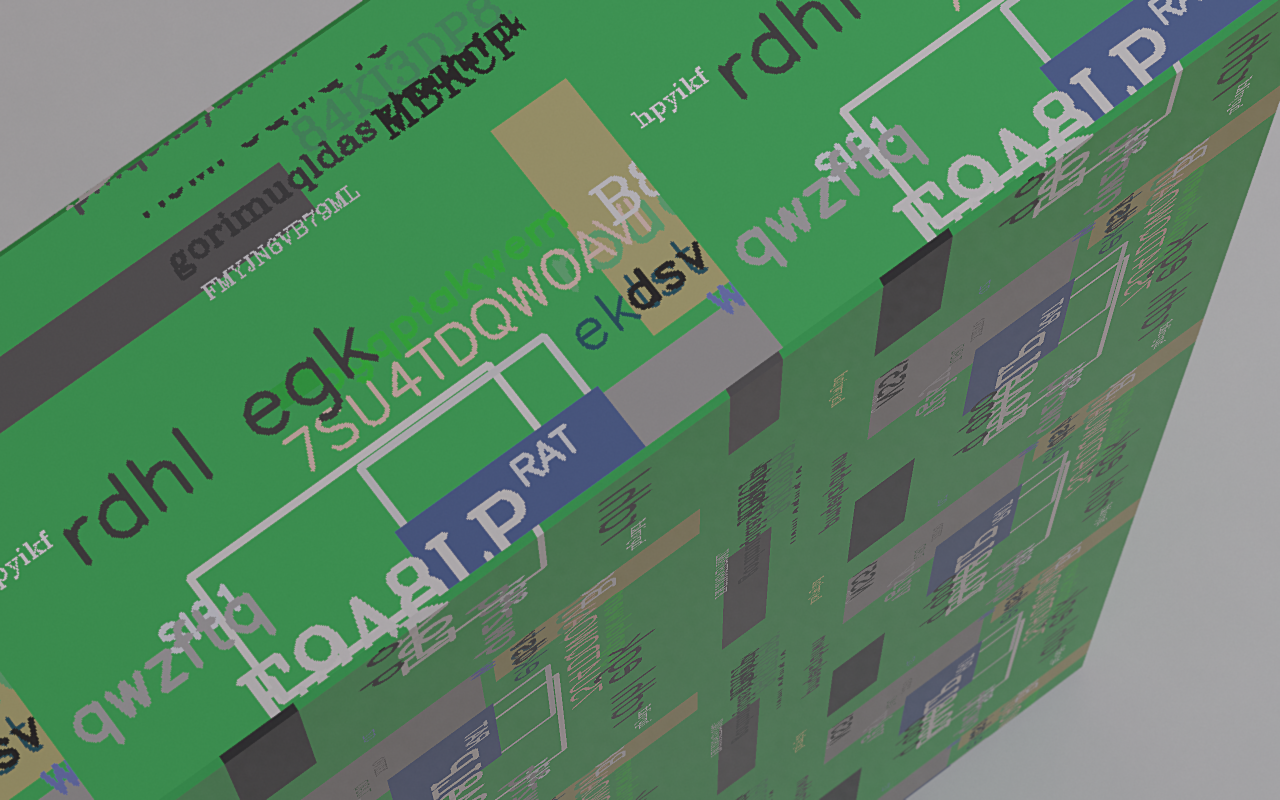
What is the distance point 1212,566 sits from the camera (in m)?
0.750

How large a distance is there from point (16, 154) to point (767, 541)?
29.6 centimetres

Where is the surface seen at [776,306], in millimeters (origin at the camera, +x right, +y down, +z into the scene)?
(14, -9, 449)

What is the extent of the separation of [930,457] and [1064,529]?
101mm

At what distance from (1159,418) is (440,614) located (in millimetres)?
188

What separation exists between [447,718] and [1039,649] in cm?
23.5

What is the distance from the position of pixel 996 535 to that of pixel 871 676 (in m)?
0.036

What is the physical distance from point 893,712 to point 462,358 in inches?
8.90

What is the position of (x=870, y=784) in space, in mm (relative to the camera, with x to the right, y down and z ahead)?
(36, 61, 702)

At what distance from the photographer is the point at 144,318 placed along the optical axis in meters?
0.450

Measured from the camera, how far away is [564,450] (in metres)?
0.445

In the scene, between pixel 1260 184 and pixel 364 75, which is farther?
pixel 1260 184

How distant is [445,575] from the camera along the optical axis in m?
0.441

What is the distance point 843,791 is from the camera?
27.17 inches

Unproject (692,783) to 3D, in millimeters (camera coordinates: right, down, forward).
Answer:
(7, 52, 604)

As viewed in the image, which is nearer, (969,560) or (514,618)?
(514,618)

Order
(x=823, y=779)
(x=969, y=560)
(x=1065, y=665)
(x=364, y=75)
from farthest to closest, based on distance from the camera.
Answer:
(x=1065, y=665), (x=823, y=779), (x=969, y=560), (x=364, y=75)

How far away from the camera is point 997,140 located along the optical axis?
0.454m

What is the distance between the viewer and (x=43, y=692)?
0.438 meters

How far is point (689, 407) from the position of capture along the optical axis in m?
0.446

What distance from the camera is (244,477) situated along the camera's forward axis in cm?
44.4

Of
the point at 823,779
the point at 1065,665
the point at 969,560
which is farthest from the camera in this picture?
the point at 1065,665
